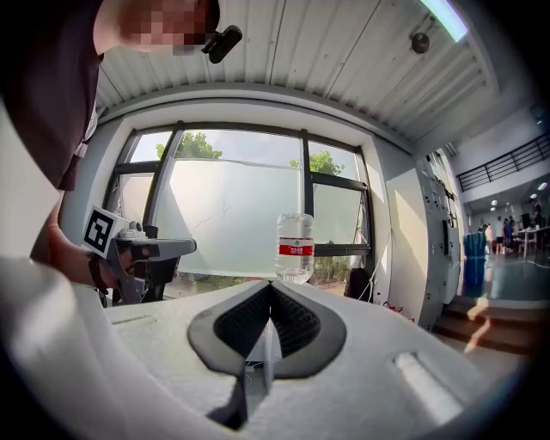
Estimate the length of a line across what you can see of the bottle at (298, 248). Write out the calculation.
Real size ≈ 21.1 cm
Edge pixels: (276, 247), (313, 249)
Apparent size = √((313 − 276)² + (249 − 247)²) = 37 px
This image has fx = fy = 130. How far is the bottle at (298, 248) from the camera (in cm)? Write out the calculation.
Depth = focal length × real size / apparent size = 130 × 21.1 / 37 = 74.1 cm
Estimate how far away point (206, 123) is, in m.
1.379
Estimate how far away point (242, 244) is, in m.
1.248
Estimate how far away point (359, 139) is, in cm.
148.8
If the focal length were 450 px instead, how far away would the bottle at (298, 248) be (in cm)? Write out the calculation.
Depth = focal length × real size / apparent size = 450 × 21.1 / 37 = 256.6 cm
